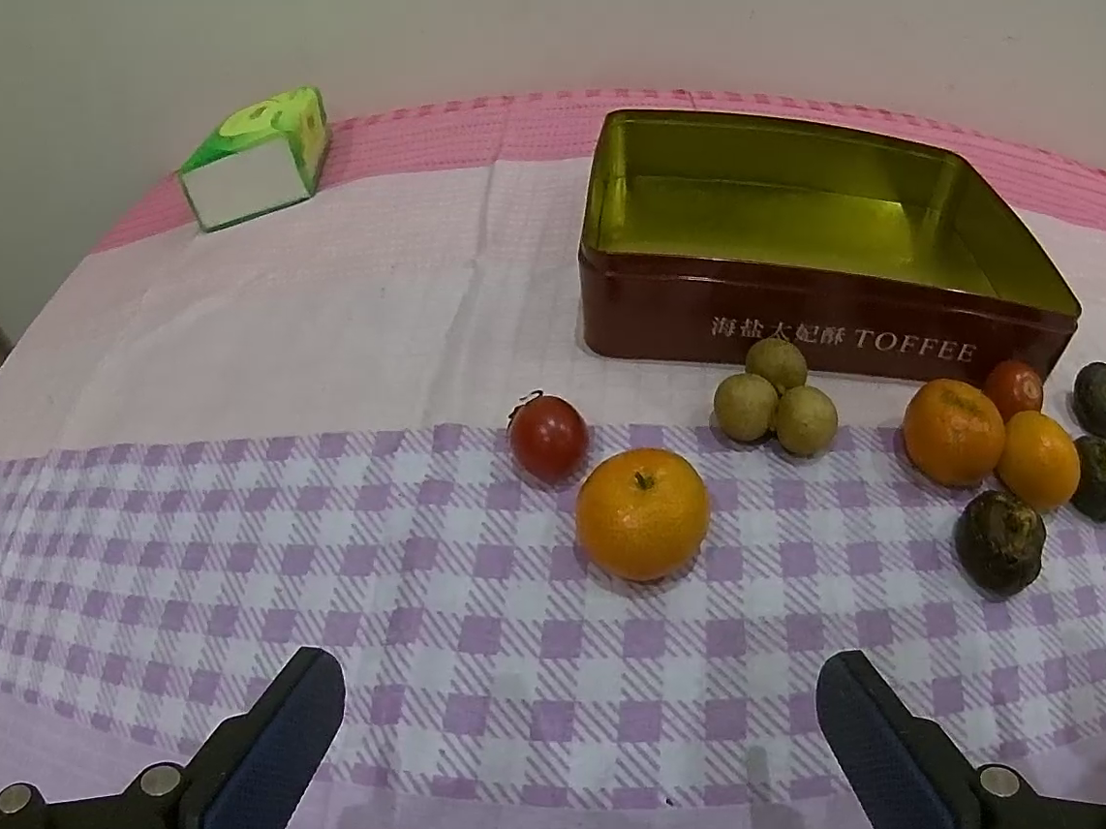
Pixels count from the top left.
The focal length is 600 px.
What's the grasp width for the orange at (643, 506)? Roughly is fine.
Around 40 mm, I'd say.
What's the distance from my viewpoint to the red tomato at (546, 433)? Roughly is fine.
The depth is 201 mm.
What's the length of the vector from the dark fruit at (998, 537) to the red tomato at (546, 433)? Roughly is fine.
About 163 mm apart.
Which is closer: the green tissue box at (261, 162), the orange at (643, 506)?
The orange is in front.
